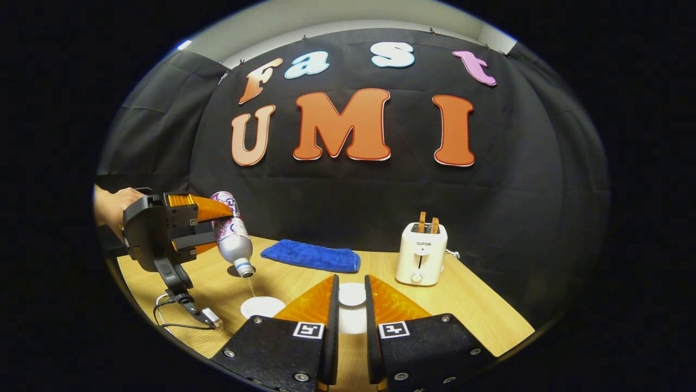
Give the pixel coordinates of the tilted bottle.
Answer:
(234, 239)

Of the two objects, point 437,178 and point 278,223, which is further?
point 278,223

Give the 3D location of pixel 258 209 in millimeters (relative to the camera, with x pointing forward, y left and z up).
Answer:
(741, 435, -50)

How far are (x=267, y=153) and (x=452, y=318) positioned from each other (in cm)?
82.5

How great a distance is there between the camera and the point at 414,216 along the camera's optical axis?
58.4cm

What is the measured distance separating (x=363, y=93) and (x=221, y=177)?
878 millimetres

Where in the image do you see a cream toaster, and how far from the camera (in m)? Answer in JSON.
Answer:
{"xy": [421, 255], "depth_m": 0.366}

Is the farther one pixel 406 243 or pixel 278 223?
pixel 278 223

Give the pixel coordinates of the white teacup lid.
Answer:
(352, 295)

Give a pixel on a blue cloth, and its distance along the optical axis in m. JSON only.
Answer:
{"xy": [311, 256], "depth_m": 0.581}

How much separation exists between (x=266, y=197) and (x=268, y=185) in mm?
65

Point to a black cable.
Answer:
(190, 326)

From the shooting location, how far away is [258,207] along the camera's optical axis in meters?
0.738

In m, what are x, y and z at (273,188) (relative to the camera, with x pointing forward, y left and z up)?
(0.706, 0.335, 0.062)

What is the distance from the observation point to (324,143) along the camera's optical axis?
2.038 feet

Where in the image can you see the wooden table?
(478, 310)

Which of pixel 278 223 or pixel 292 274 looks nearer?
pixel 292 274

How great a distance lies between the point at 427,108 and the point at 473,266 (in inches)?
27.37

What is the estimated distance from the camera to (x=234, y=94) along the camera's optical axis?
0.749m

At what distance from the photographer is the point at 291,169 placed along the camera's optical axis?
67.4 cm

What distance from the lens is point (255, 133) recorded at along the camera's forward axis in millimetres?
712

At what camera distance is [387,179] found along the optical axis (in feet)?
1.905

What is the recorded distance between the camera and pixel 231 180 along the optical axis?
769 millimetres
